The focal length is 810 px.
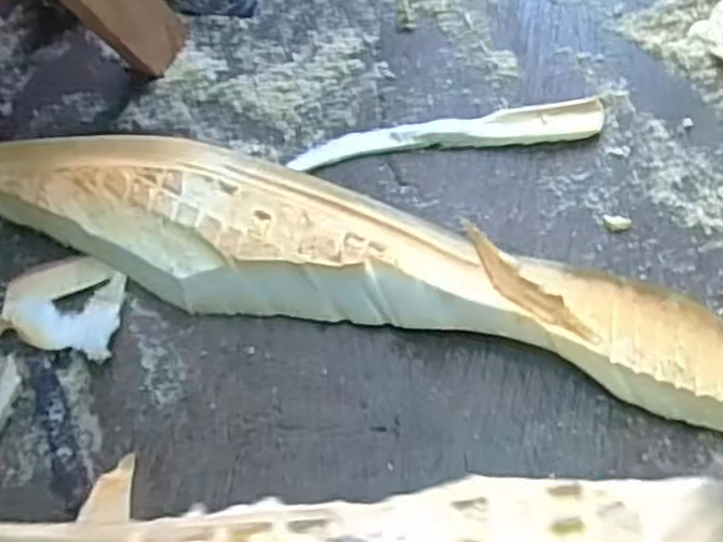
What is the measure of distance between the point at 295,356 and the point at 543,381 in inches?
7.16

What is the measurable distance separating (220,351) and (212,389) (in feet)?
0.090

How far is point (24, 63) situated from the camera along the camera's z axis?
763 millimetres

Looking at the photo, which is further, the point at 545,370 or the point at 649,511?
the point at 545,370

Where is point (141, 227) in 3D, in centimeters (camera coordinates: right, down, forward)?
(-16.3, -3.5, 65.1)

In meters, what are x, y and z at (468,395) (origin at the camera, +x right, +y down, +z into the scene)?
(0.079, 0.088, 0.589)

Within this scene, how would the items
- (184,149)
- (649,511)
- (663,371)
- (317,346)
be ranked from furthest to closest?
(184,149) → (317,346) → (663,371) → (649,511)

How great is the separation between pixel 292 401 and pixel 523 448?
167 millimetres

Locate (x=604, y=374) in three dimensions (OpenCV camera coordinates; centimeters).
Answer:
(17.0, 7.2, 55.8)

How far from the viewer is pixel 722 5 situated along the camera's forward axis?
68.0 cm

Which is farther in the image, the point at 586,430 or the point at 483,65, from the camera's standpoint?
the point at 483,65

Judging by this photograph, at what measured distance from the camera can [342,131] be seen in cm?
69.2

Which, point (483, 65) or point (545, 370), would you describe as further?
point (483, 65)

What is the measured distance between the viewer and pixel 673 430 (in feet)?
1.808

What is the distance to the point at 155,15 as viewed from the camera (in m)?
0.696

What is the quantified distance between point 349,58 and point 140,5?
0.573 ft

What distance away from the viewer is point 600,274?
1.908ft

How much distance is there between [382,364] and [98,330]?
207 mm

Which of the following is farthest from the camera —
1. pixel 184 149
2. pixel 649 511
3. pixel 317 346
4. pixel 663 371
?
pixel 184 149

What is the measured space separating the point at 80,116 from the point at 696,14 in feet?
1.793

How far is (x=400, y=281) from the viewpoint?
0.599 m

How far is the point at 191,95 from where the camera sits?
2.376 feet

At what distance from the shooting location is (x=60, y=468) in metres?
0.614
